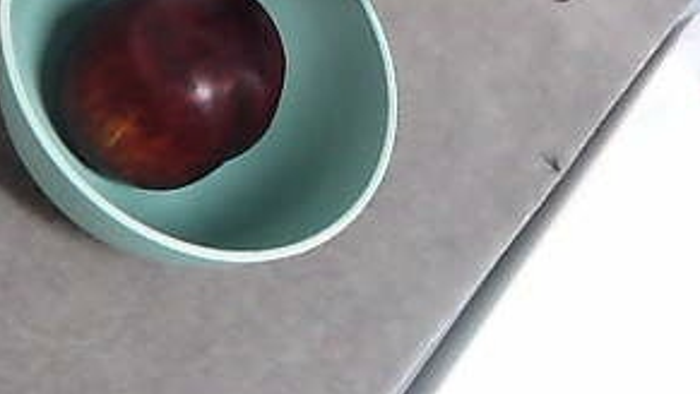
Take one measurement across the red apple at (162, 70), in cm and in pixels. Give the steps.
Physical size ≈ 5.3 cm
Opposite edges: (119, 1), (221, 163)
Size in the image = sqrt((221 - 119)^2 + (163 - 1)^2) = 191 px
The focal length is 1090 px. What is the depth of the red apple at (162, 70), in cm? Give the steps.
Distance = focal length * physical size / size in the image = 1090 * 5.3 / 191 = 30.2 cm
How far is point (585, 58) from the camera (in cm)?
45.5
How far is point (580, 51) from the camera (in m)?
0.455
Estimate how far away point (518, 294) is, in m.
0.397
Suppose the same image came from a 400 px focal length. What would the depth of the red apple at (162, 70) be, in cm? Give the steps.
Distance = focal length * physical size / size in the image = 400 * 5.3 / 191 = 11.1 cm
